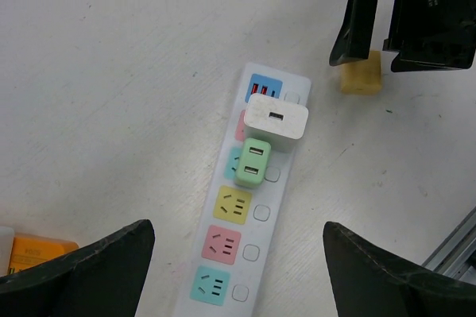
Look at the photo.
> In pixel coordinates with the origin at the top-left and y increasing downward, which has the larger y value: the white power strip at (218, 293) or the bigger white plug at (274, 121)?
the white power strip
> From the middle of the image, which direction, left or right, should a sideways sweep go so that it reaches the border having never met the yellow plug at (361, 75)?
left
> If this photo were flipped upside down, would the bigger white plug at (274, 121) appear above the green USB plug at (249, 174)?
no
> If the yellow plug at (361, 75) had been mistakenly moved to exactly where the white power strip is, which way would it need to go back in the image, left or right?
right
